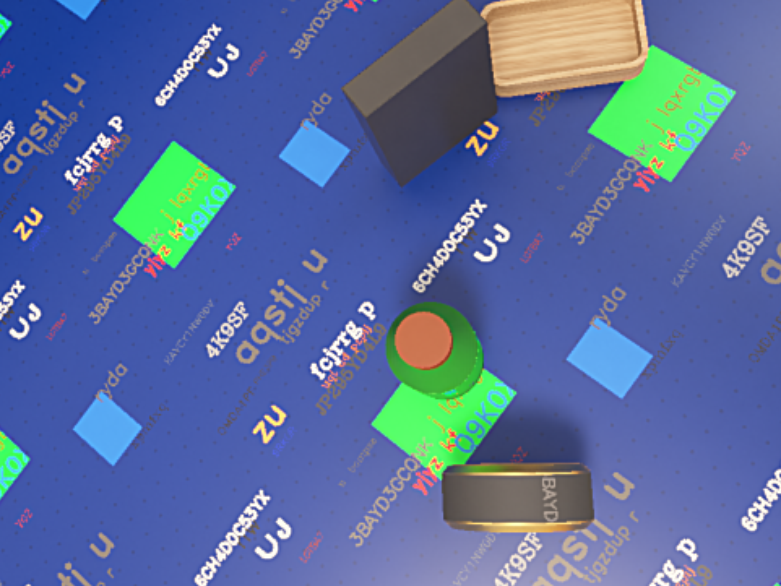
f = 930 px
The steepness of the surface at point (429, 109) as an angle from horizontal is 90°.
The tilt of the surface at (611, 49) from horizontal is 0°.
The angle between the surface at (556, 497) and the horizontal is 31°.
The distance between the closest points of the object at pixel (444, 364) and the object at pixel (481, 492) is 0.040 m.
